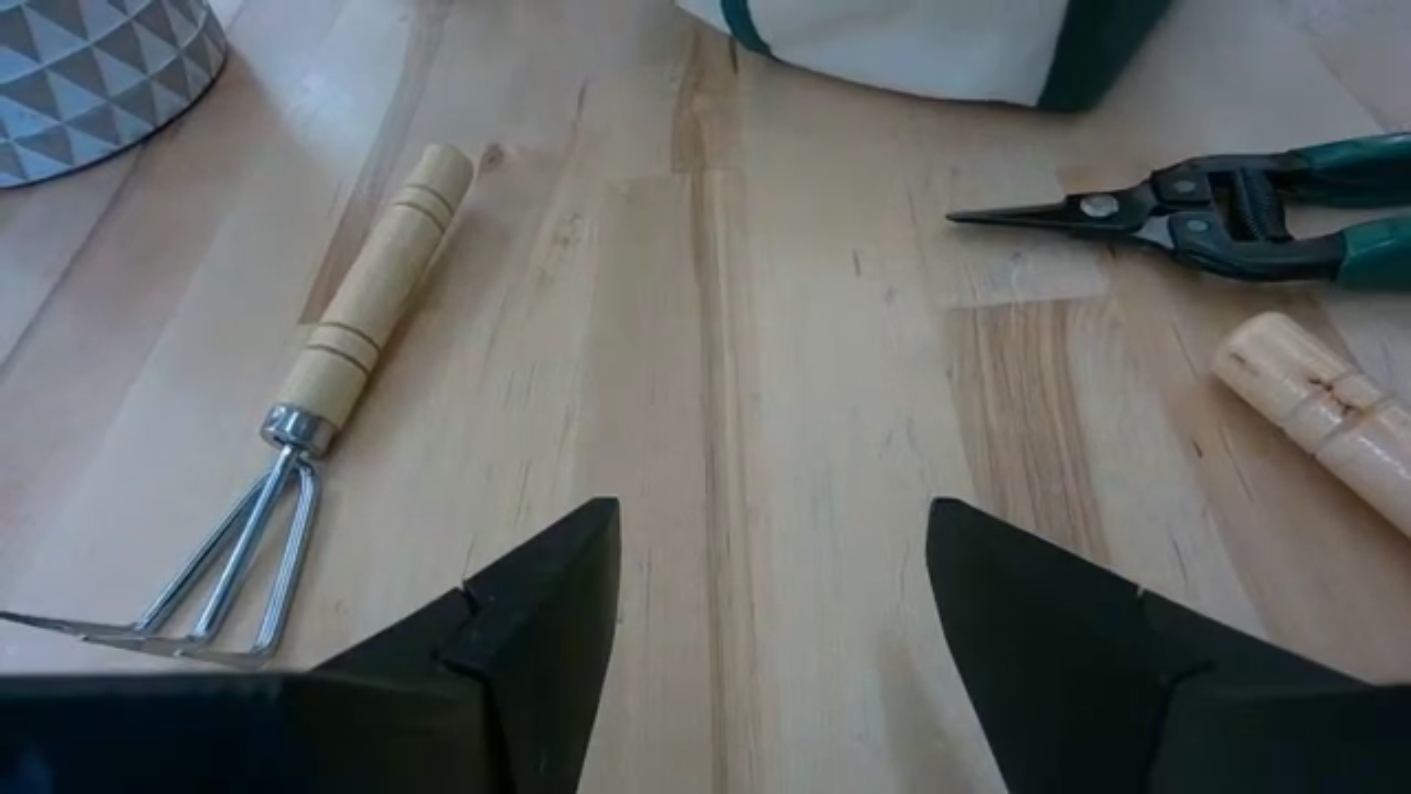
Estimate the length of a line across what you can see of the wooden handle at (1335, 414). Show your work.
Actual size ~ 1.7 cm
Endpoints: (1307, 449), (1367, 378)
Apparent size = sqrt((1367 - 1307)**2 + (449 - 378)**2) = 93 px
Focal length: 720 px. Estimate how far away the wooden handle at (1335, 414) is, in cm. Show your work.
Distance = focal length * actual size / apparent size = 720 * 1.7 / 93 = 13.2 cm
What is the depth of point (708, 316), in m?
0.188
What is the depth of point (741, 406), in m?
0.170
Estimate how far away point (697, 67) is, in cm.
25.5
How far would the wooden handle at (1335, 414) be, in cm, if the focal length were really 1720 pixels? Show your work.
Distance = focal length * actual size / apparent size = 1720 * 1.7 / 93 = 31.4 cm
